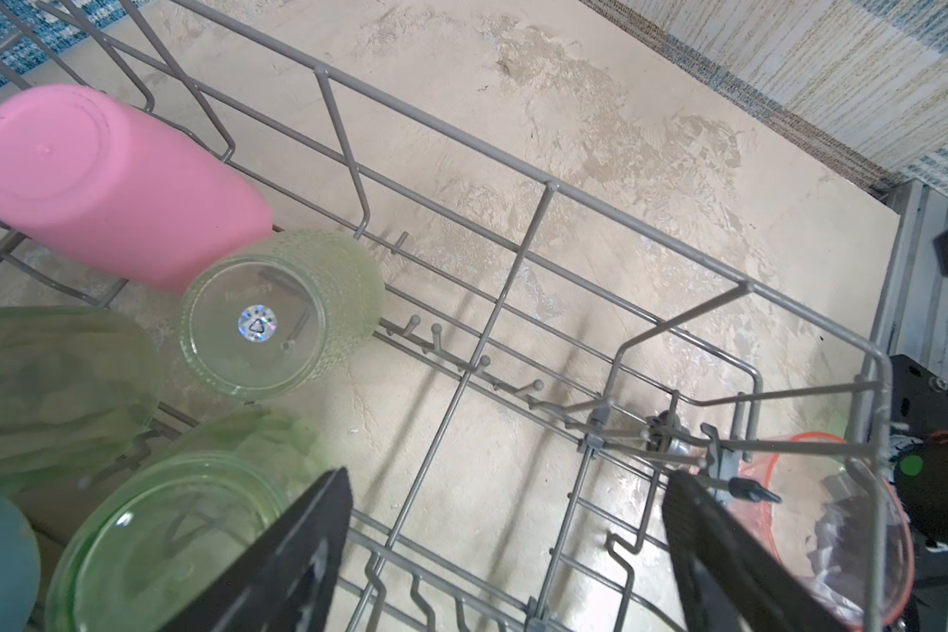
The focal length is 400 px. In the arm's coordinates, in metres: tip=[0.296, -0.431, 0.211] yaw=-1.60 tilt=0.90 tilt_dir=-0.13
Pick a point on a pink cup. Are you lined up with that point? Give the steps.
Pink cup: at (85, 173)
Where the gripper would land if lowered straight down: (465, 473)
Error right in the image ≈ -0.160 m
Error up in the image ≈ 0.104 m
Image right, in the arm's axes = (cos(yaw), sin(yaw)) = (cos(-1.60), sin(-1.60)) = (-0.029, -1.000)
Image up, in the arm's axes = (-sin(yaw), cos(yaw)) = (1.000, -0.029)
Move = error right × image right + error up × image up = -0.160 × (-0.029, -1.000) + 0.104 × (1.000, -0.029) = (0.109, 0.157) m
Target = tip + move = (0.296, -0.431) + (0.109, 0.157) = (0.405, -0.274) m
Distance to move = √(0.109² + 0.157²) = 0.191 m
Lined up (within 0.02 m)? 0.191 ≥ 0.02, so no
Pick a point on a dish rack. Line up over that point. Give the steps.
Dish rack: at (415, 559)
Where the gripper would land if lowered straight down: (465, 473)
Error right in the image ≈ -0.030 m
Error up in the image ≈ -0.046 m
Image right, in the arm's axes = (cos(yaw), sin(yaw)) = (cos(-1.60), sin(-1.60)) = (-0.029, -1.000)
Image up, in the arm's axes = (-sin(yaw), cos(yaw)) = (1.000, -0.029)
Move = error right × image right + error up × image up = -0.030 × (-0.029, -1.000) + (-0.046) × (1.000, -0.029) = (-0.045, 0.031) m
Target = tip + move = (0.296, -0.431) + (-0.045, 0.031) = (0.251, -0.400) m
Distance to move = √((-0.045)² + 0.031²) = 0.055 m
Lined up already (within 0.02 m)? 0.055 ≥ 0.02, so no
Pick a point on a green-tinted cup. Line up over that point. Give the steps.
Green-tinted cup: at (62, 370)
Where the gripper would land if lowered straight down: (465, 473)
Error right in the image ≈ -0.177 m
Error up in the image ≈ 0.041 m
Image right, in the arm's axes = (cos(yaw), sin(yaw)) = (cos(-1.60), sin(-1.60)) = (-0.029, -1.000)
Image up, in the arm's axes = (-sin(yaw), cos(yaw)) = (1.000, -0.029)
Move = error right × image right + error up × image up = -0.177 × (-0.029, -1.000) + 0.041 × (1.000, -0.029) = (0.046, 0.176) m
Target = tip + move = (0.296, -0.431) + (0.046, 0.176) = (0.342, -0.255) m
Distance to move = √(0.046² + 0.176²) = 0.182 m
Lined up already (within 0.02 m)? 0.182 ≥ 0.02, so no
